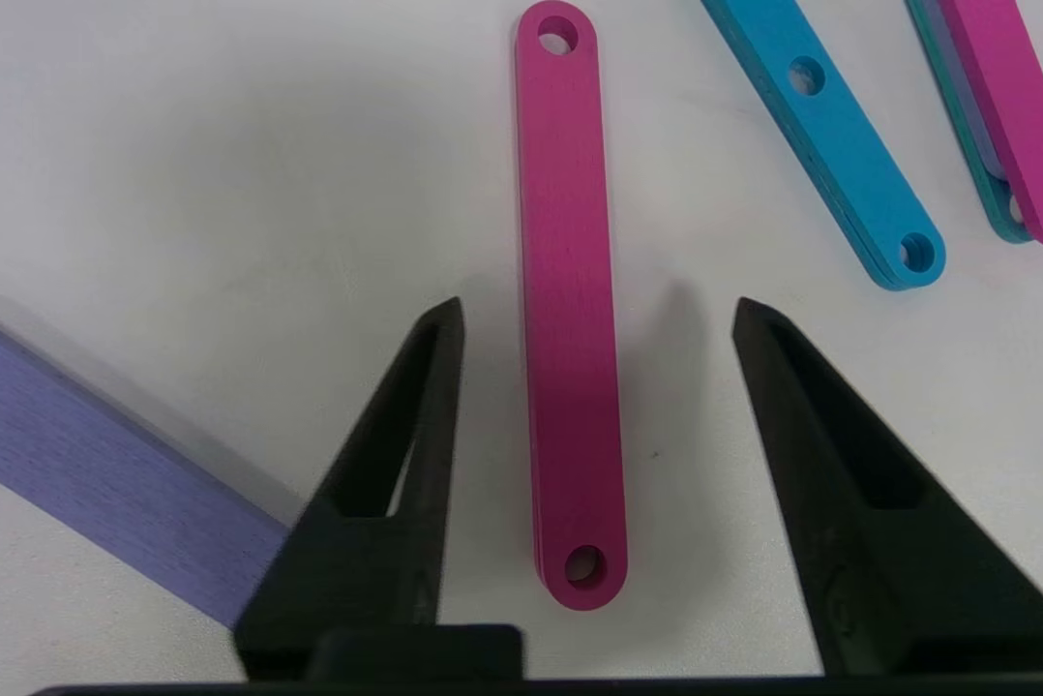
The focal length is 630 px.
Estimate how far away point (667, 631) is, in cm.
13.6
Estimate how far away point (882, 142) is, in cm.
15.5
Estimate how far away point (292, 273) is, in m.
0.127
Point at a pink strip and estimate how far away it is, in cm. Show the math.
Location: (566, 253)
Endpoints: (524, 306), (611, 302)
Size in the image = sqrt((611 - 524)^2 + (306 - 302)^2) = 87 px
True size ≈ 1.9 cm
Depth = focal length * true size / size in the image = 630 * 1.9 / 87 = 13.8 cm
